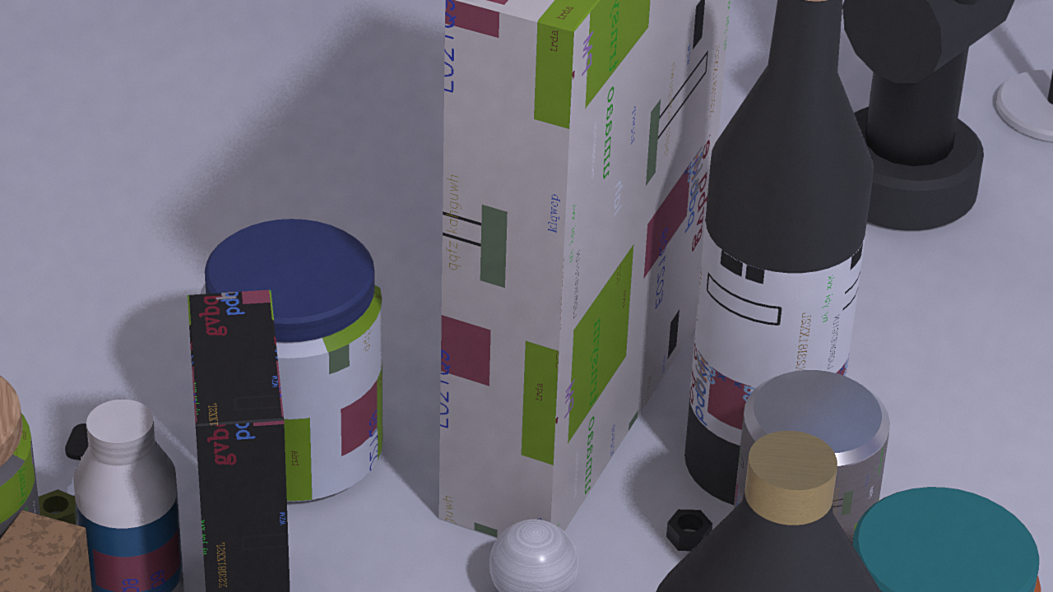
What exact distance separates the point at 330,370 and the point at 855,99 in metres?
0.479

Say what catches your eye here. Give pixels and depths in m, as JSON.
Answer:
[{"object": "bottle", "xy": [128, 502], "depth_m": 1.222}, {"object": "ball", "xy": [533, 558], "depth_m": 1.261}]

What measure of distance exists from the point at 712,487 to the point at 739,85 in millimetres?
370

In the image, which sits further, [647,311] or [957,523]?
[647,311]

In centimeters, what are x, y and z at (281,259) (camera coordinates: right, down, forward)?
(-11.8, -1.8, 130.2)

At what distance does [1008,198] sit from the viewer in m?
1.558

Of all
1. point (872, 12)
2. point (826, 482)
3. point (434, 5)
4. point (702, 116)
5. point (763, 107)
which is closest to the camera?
point (826, 482)

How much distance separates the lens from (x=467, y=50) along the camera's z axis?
1.157 meters

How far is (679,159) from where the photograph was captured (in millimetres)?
1333

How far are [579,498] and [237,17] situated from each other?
1.600ft

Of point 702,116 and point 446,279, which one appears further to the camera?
point 702,116

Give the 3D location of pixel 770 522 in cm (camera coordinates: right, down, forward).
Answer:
(8.2, 7.6, 91.0)

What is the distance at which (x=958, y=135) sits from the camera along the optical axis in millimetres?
1546

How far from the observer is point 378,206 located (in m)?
1.534

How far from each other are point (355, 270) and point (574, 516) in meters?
0.167

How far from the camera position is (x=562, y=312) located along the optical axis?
4.012 ft

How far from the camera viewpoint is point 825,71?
1.213m

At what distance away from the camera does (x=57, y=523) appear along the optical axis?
1.210 metres
